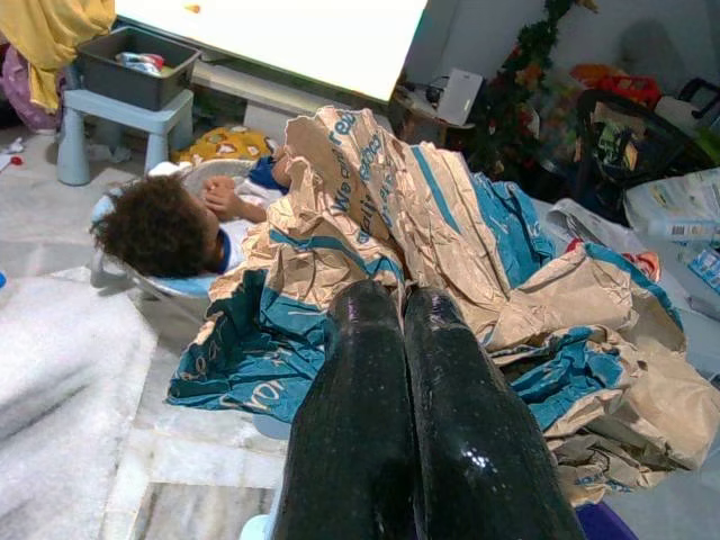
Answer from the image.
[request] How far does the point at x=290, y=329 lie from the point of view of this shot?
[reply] 0.11 meters.
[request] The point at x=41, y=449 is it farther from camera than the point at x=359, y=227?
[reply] Yes.
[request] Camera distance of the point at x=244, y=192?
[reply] 1.05 meters.
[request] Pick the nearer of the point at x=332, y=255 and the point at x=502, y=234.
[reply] The point at x=332, y=255.
